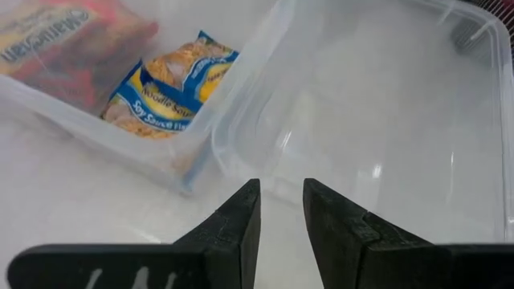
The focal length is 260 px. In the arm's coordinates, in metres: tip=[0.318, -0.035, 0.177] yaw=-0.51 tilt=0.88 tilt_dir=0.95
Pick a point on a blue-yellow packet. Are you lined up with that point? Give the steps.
Blue-yellow packet: at (167, 85)
Where the gripper would land, going straight down: (245, 253)
Offset right in the picture ≈ -0.097 m
Offset up in the picture ≈ 0.166 m
Picture right, in the arm's axes = (cos(yaw), sin(yaw)) = (cos(-0.51), sin(-0.51)) = (0.873, -0.488)
Picture up, in the arm's axes = (-sin(yaw), cos(yaw)) = (0.488, 0.873)
Move = offset right × picture right + offset up × picture up = -0.097 × (0.873, -0.488) + 0.166 × (0.488, 0.873) = (-0.004, 0.192) m
Goal = tip + move = (0.318, -0.035) + (-0.004, 0.192) = (0.314, 0.157) m
Length of the move = √((-0.004)² + 0.192²) = 0.192 m
Lined up (within 0.02 m)? 0.192 ≥ 0.02, so no
